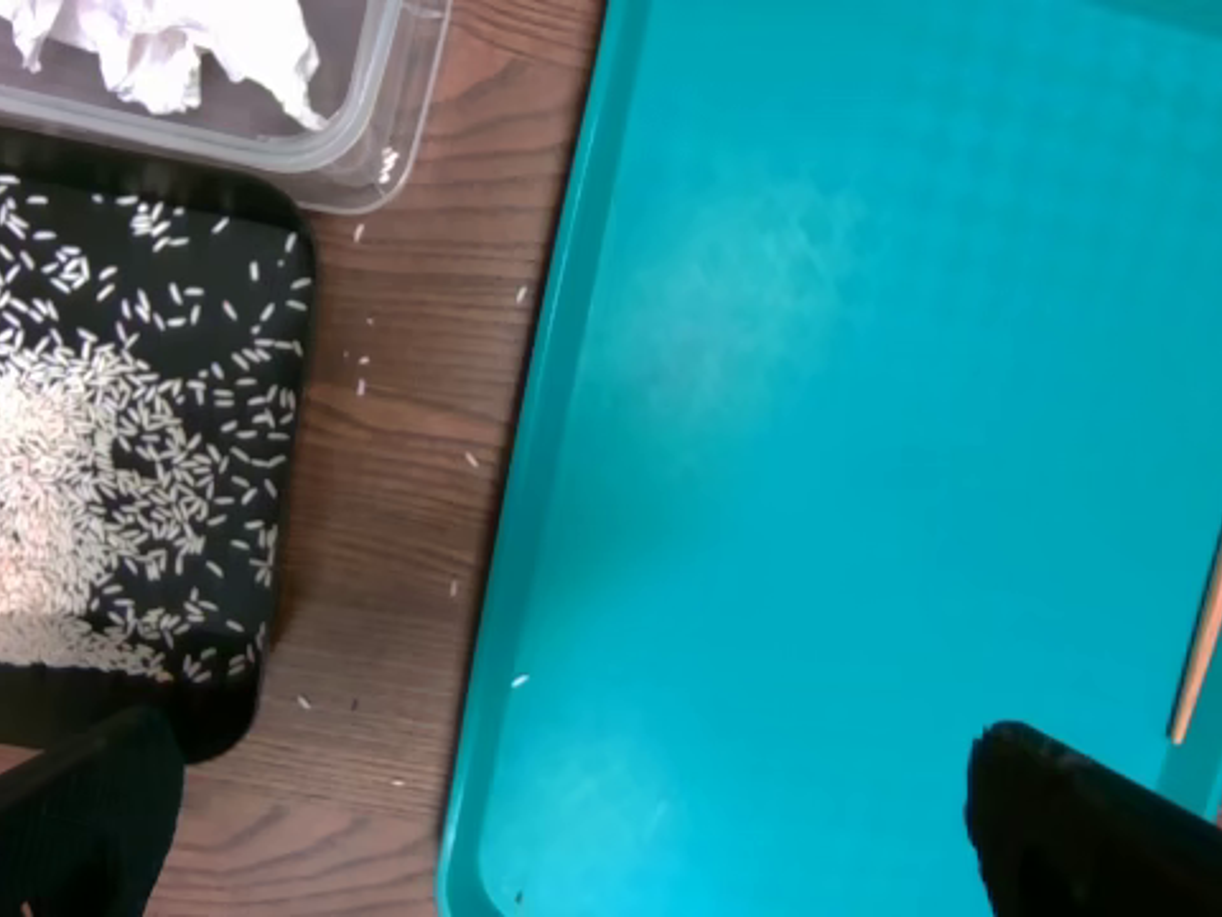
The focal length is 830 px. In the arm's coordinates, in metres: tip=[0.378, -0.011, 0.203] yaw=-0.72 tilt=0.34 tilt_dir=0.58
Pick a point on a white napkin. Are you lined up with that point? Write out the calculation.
White napkin: pixel (136, 72)
Spot straight below the gripper: (520, 484)
Offset right in the image ~ -0.116 m
Offset up in the image ~ 0.127 m
Image right, in the arm's axes = (cos(yaw), sin(yaw)) = (cos(-0.72), sin(-0.72)) = (0.752, -0.659)
Image up, in the arm's axes = (-sin(yaw), cos(yaw)) = (0.659, 0.752)
Move = offset right * image right + offset up * image up = -0.116 * (0.752, -0.659) + 0.127 * (0.659, 0.752) = (-0.004, 0.172) m
Target = tip + move = (0.378, -0.011) + (-0.004, 0.172) = (0.374, 0.161) m
Distance to move = sqrt((-0.004)**2 + 0.172**2) = 0.172 m
Lined up (within 0.02 m)? 0.172 >= 0.02, so no
